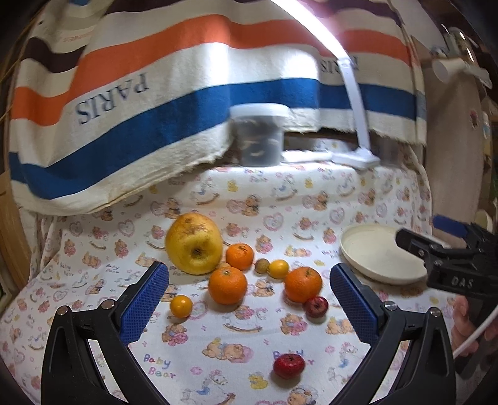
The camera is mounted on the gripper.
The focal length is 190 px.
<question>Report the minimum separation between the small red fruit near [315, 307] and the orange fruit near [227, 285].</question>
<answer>Around 0.07 meters.</answer>
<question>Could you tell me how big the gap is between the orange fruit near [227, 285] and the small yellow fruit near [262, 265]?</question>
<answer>Around 0.05 meters.</answer>
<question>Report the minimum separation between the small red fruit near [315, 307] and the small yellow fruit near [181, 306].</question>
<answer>Around 0.13 meters.</answer>
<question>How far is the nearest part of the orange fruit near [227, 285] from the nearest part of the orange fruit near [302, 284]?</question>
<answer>Around 0.05 meters.</answer>
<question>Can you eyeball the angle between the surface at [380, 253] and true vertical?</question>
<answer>Around 87°.</answer>
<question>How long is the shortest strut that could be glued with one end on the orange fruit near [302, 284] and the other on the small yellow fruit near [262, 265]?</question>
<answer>Around 0.05 meters.</answer>
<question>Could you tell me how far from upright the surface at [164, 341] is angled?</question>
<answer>Around 90°.</answer>
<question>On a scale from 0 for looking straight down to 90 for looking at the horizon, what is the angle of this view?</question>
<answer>Around 72°.</answer>
